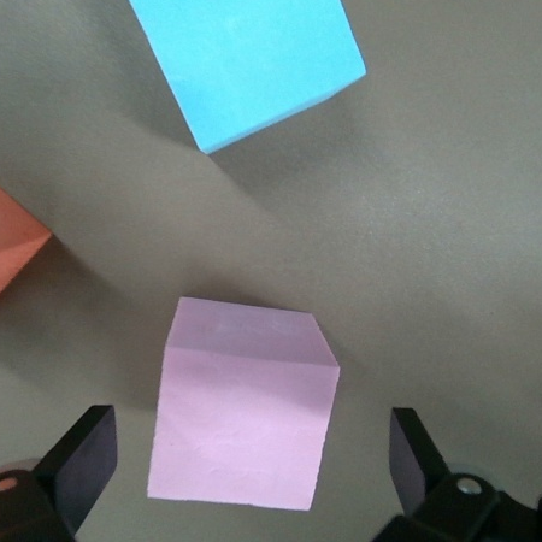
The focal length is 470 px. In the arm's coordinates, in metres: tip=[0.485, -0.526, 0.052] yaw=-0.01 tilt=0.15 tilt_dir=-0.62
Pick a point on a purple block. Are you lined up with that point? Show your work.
Purple block: at (249, 376)
Going straight down, the gripper lands at: (252, 430)
Error right in the image ≈ 0.000 m
Error up in the image ≈ 0.021 m
Image right, in the arm's axes = (cos(yaw), sin(yaw)) = (cos(-0.01), sin(-0.01)) = (1.000, -0.010)
Image up, in the arm's axes = (-sin(yaw), cos(yaw)) = (0.010, 1.000)
Move = error right × image right + error up × image up = 0.000 × (1.000, -0.010) + 0.021 × (0.010, 1.000) = (0.000, 0.021) m
Goal = tip + move = (0.485, -0.526) + (0.000, 0.021) = (0.485, -0.505) m
Length of the move = √(0.000² + 0.021²) = 0.021 m
Lined up (within 0.02 m)? 0.021 ≥ 0.02, so no
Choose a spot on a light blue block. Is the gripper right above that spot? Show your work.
Light blue block: at (252, 42)
Going straight down, the gripper lands at: (252, 430)
Error right in the image ≈ 0.004 m
Error up in the image ≈ 0.130 m
Image right, in the arm's axes = (cos(yaw), sin(yaw)) = (cos(-0.01), sin(-0.01)) = (1.000, -0.010)
Image up, in the arm's axes = (-sin(yaw), cos(yaw)) = (0.010, 1.000)
Move = error right × image right + error up × image up = 0.004 × (1.000, -0.010) + 0.130 × (0.010, 1.000) = (0.005, 0.130) m
Goal = tip + move = (0.485, -0.526) + (0.005, 0.130) = (0.490, -0.396) m
Length of the move = √(0.005² + 0.130²) = 0.130 m
Lined up (within 0.02 m)? 0.130 ≥ 0.02, so no
